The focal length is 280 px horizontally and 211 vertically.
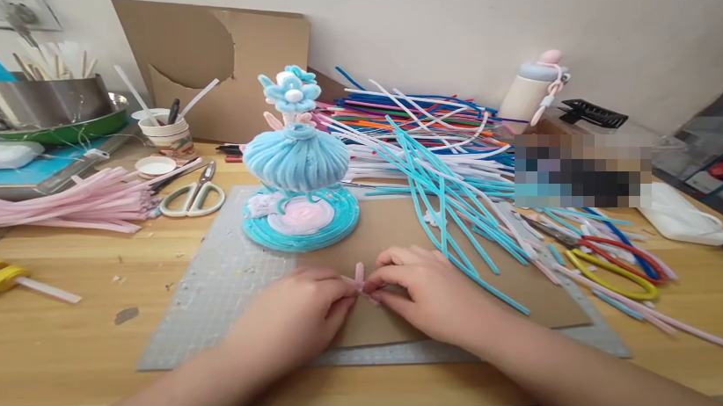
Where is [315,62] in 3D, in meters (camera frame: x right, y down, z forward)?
(-0.090, -0.359, 0.487)

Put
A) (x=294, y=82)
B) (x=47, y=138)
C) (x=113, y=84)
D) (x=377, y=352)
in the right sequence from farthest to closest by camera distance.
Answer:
(x=113, y=84) → (x=47, y=138) → (x=377, y=352) → (x=294, y=82)

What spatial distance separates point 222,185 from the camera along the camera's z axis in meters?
0.446

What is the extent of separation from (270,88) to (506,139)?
23.37 inches

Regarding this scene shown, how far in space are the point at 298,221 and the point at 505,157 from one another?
384 millimetres

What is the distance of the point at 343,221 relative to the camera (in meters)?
0.376

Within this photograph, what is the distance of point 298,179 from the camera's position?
233mm

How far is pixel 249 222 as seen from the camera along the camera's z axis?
36.8cm

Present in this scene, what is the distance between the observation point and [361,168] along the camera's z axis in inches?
19.38

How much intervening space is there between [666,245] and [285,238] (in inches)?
20.54

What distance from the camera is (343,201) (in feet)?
1.320

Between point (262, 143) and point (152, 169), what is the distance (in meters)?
0.332

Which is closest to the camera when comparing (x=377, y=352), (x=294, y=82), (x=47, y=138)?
(x=294, y=82)

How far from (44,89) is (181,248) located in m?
0.406

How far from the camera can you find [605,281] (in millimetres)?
367

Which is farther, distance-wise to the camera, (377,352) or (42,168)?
(42,168)

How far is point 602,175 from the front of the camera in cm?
54.8

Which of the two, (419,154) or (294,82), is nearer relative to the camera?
(294,82)

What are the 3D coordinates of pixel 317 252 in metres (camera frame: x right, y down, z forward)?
(-0.058, 0.081, 0.367)

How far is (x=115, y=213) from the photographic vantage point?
1.212 ft

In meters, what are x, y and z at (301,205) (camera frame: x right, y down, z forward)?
(-0.085, 0.005, 0.392)

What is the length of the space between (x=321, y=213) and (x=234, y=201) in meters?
0.150
